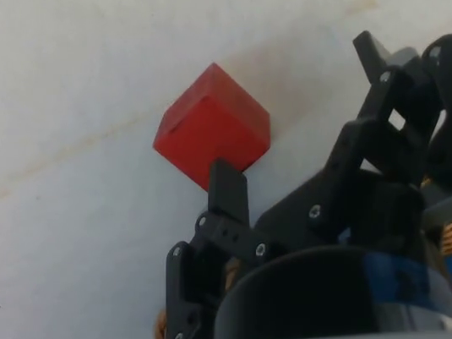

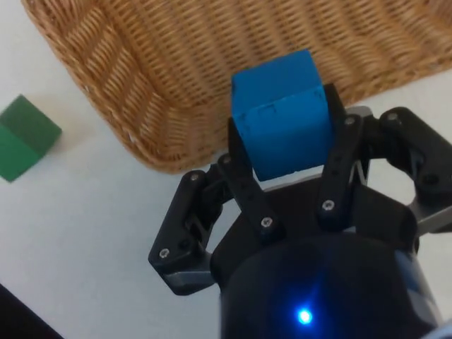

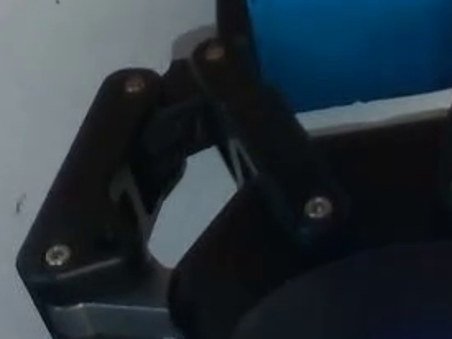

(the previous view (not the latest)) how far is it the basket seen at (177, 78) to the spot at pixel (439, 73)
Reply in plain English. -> A straight line from the basket seen at (177, 78) to the spot at pixel (439, 73) would be 226 mm long.
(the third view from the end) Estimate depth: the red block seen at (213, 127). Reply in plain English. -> The scene depth at the red block seen at (213, 127) is 285 mm.
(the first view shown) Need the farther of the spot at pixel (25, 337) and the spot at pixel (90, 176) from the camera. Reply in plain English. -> Of the spot at pixel (25, 337) and the spot at pixel (90, 176), the camera is farther from the spot at pixel (25, 337).
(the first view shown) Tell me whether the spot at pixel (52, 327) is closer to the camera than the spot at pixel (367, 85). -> Nope.
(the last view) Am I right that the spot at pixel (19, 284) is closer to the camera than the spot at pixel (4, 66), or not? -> Nope.
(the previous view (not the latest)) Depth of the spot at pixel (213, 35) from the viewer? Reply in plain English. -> The scene depth at the spot at pixel (213, 35) is 348 mm.
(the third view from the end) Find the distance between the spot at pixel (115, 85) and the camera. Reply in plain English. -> The distance from the camera to the spot at pixel (115, 85) is 329 mm.
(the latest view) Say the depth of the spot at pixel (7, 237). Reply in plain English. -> The estimated depth of the spot at pixel (7, 237) from the camera is 489 mm.
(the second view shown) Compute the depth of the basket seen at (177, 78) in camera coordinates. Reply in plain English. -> The distance between the lens and the basket seen at (177, 78) is 373 mm.
